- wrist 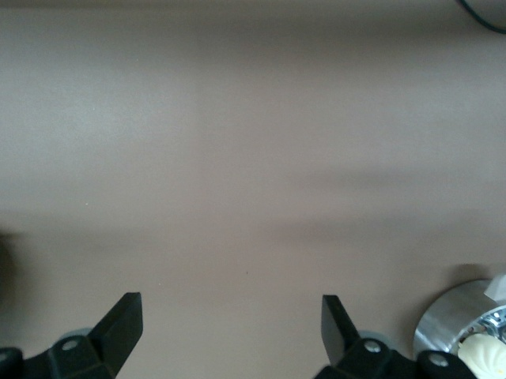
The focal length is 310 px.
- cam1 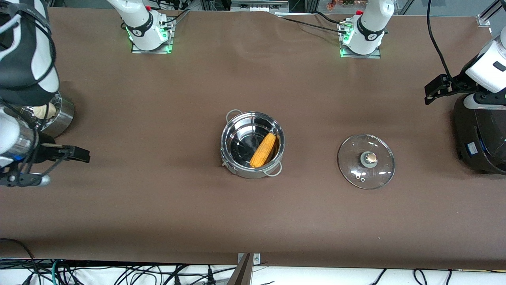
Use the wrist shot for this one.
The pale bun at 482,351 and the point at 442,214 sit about 237 millimetres from each other.
